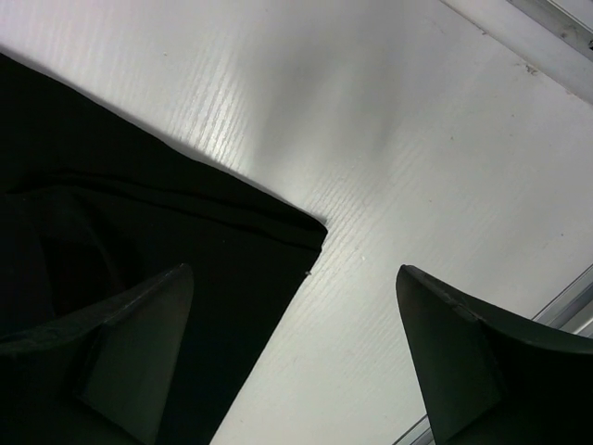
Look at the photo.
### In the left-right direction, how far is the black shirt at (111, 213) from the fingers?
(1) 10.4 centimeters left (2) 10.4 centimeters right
(1) 10.4 centimeters left

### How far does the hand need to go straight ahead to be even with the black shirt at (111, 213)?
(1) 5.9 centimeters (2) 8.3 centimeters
(1) 5.9 centimeters

